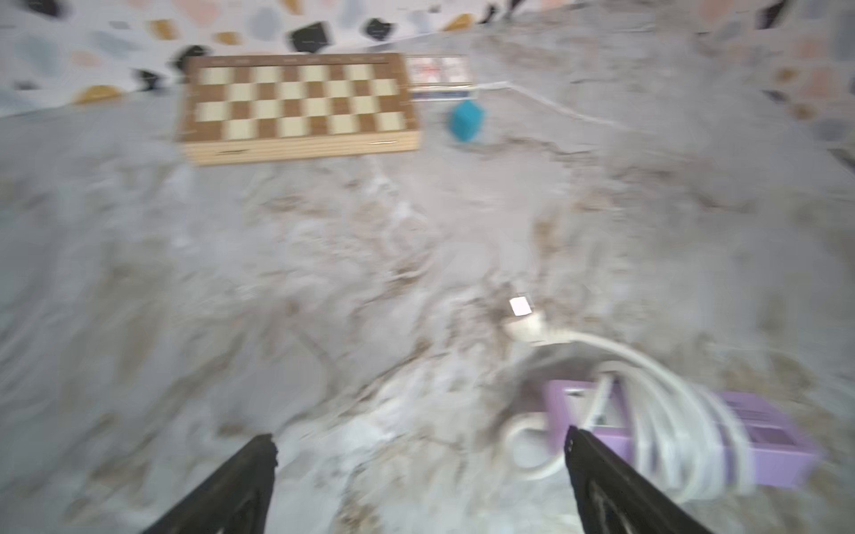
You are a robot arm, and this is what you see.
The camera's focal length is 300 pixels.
1. How far is the lilac bar at (770, 447) in front of your fingers, counting only the direction they point in metres? No need to be exact. Format: JSON
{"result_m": 0.06}
2. How far ahead of the fingertips is the white turns at (665, 416), measured along the gripper's pointing direction in metres? No need to be exact. Format: JSON
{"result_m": 0.08}
3. Compared with the jaws, is the lilac bar at (770, 447) on the left or the right? Format: JSON
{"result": "right"}
